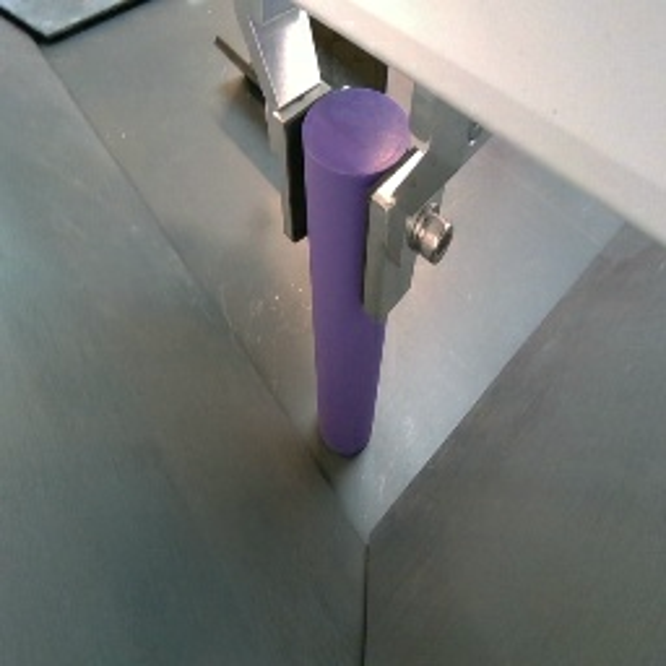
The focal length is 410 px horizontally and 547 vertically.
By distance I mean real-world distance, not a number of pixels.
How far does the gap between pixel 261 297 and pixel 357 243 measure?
0.164m

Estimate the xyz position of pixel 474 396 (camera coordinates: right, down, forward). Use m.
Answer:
(0.093, 0.030, 0.251)

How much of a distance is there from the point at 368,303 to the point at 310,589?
0.301ft

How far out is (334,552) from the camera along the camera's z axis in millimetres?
187

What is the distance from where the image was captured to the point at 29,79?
1.129ft

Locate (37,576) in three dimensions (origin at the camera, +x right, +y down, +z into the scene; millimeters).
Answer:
(-81, 51, 113)

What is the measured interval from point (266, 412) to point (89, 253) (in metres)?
0.120

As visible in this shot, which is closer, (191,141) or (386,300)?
(386,300)

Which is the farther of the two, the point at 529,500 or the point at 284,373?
the point at 284,373

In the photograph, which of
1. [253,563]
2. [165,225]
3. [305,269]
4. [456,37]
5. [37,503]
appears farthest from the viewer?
[165,225]

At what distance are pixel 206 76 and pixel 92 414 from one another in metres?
0.330

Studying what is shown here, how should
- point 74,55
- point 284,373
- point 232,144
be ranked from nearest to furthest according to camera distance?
1. point 284,373
2. point 232,144
3. point 74,55

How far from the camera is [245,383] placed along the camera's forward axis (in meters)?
0.233

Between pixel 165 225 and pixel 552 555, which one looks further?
pixel 165 225

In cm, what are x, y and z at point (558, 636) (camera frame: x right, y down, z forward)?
(7.2, 7.0, 12.4)

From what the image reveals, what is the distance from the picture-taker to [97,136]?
0.346 meters

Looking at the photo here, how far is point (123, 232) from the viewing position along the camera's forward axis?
26.4 centimetres

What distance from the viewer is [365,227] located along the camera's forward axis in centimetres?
12.8

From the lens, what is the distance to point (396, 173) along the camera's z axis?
11.1cm

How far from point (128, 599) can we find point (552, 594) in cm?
13.6

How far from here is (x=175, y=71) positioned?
0.409 metres

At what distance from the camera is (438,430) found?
0.242 m

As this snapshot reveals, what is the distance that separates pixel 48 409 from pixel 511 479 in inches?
7.52
